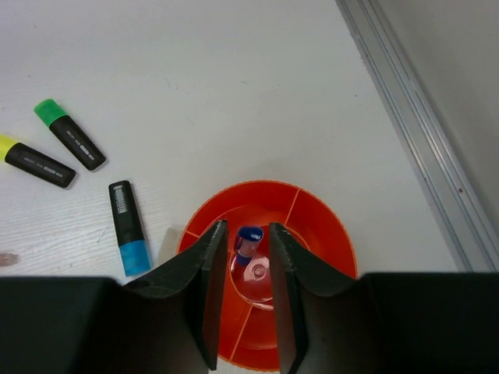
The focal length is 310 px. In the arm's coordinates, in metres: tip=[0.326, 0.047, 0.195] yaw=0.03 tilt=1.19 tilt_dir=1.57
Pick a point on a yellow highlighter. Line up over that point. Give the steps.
Yellow highlighter: pixel (21, 156)
Where the gripper would land: (236, 263)
Offset right in the picture: about -0.242 m
Offset up in the picture: about 0.112 m
Picture right, in the arm's axes = (cos(yaw), sin(yaw)) = (cos(0.03), sin(0.03)) = (1.000, 0.030)
Picture up, in the arm's axes = (-sin(yaw), cos(yaw)) = (-0.030, 1.000)
Move = offset right * picture right + offset up * picture up = -0.242 * (1.000, 0.030) + 0.112 * (-0.030, 1.000) = (-0.245, 0.105) m
Target = tip + move = (0.326, 0.047) + (-0.245, 0.105) = (0.081, 0.152) m
Length of the move = sqrt((-0.245)^2 + 0.105^2) = 0.267 m
Already lined up (within 0.02 m)? 0.267 >= 0.02, so no
